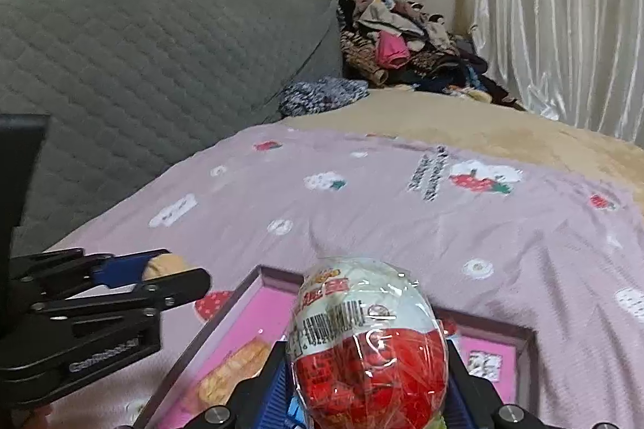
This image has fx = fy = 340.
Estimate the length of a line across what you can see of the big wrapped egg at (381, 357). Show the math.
Actual size ≈ 4.7 cm
Edge pixels: (294, 380), (443, 341)
Size in pixels = √((443 − 294)² + (380 − 341)²) = 154 px
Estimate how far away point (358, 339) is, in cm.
9.2
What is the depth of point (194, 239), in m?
0.451
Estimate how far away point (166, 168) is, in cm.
71.7
